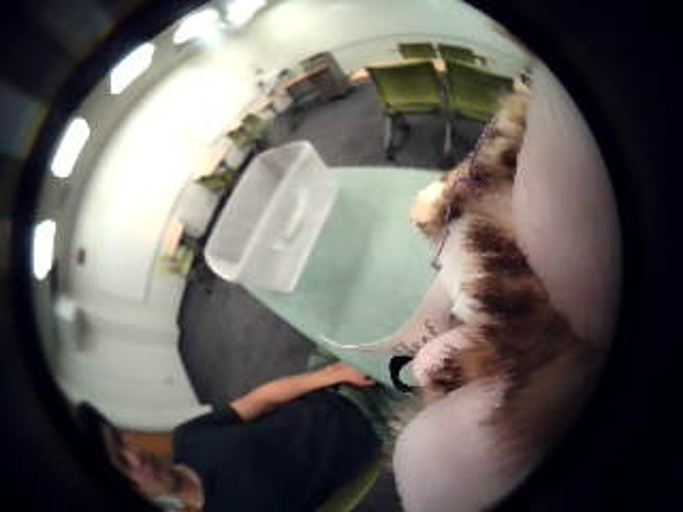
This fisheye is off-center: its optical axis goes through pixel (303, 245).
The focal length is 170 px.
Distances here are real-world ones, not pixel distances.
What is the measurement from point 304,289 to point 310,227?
0.474 feet

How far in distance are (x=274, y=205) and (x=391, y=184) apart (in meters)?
0.289

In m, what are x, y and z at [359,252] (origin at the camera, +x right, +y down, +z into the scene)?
(0.119, 0.016, 0.341)

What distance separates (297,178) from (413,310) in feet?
1.091

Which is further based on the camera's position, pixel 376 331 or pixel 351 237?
pixel 351 237

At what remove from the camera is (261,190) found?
19.03 inches

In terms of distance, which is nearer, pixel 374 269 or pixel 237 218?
pixel 374 269

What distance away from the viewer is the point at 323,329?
0.309m

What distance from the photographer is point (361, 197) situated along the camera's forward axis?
1.289 feet

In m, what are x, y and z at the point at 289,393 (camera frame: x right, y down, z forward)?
(-0.034, 0.349, 0.301)

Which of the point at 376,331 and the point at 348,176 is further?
the point at 348,176

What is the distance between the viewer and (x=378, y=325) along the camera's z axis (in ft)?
0.869

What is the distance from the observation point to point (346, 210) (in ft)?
1.313

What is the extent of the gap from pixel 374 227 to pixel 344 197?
12.2 cm

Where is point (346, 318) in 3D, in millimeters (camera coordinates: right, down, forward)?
(84, 143, 298)

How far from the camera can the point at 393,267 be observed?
295 mm

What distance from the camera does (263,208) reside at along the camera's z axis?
0.502 meters

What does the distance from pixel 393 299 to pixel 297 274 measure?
0.706ft

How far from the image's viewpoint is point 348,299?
312mm

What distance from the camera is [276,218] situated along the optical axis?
30.9 centimetres

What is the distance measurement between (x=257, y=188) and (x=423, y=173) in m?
0.455
